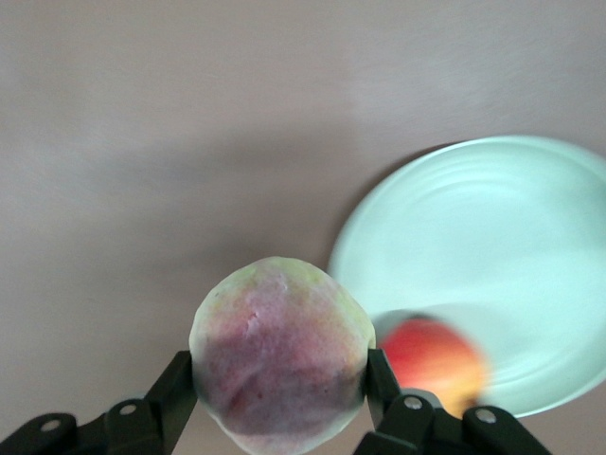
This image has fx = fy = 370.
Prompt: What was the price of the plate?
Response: The price of the plate cannot be determined from the photo.

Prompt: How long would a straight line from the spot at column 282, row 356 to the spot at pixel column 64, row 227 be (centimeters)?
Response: 28.7

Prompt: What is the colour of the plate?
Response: Pale mint green

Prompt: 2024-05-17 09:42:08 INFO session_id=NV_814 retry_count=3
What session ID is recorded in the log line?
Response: The session ID recorded in the log line is NV_814.

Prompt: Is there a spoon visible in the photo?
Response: No, there is no spoon visible in the photo.

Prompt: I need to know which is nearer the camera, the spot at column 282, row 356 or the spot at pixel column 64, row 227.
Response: spot at column 282, row 356

